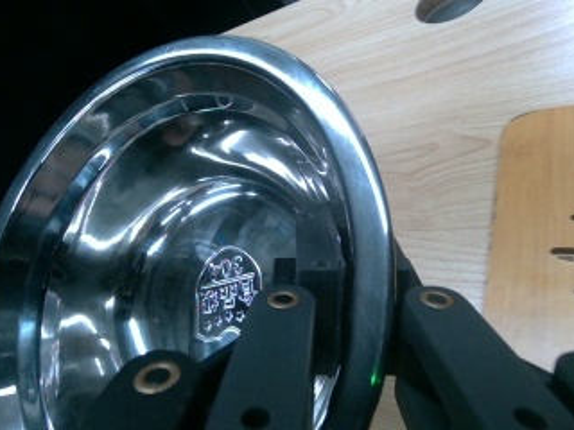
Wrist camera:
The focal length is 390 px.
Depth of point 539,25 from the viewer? 20.7 centimeters
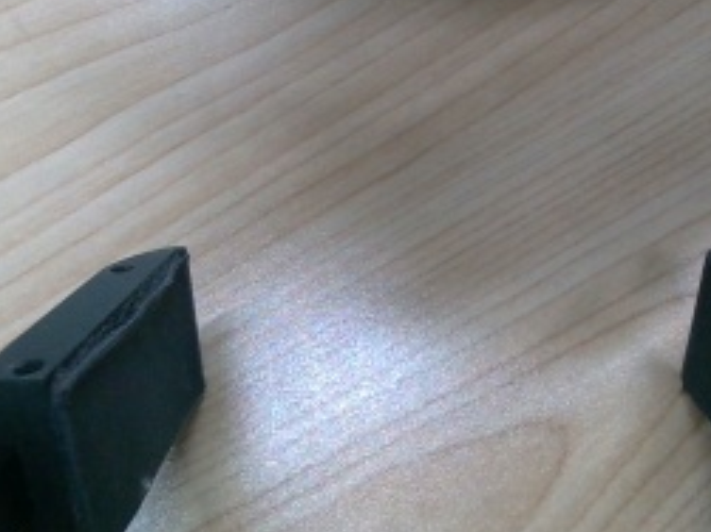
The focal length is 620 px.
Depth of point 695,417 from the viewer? 9.6 centimeters
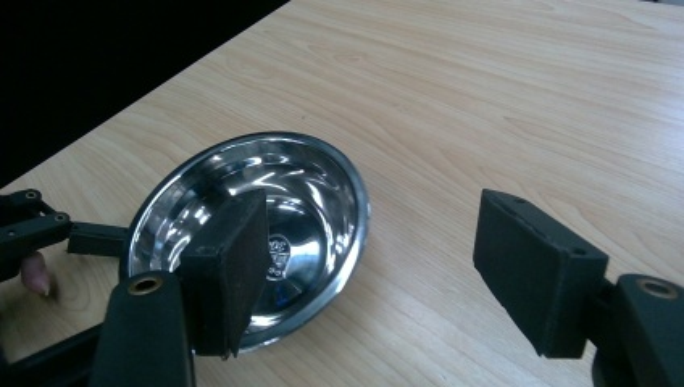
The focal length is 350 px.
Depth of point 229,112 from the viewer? 32.9 centimeters
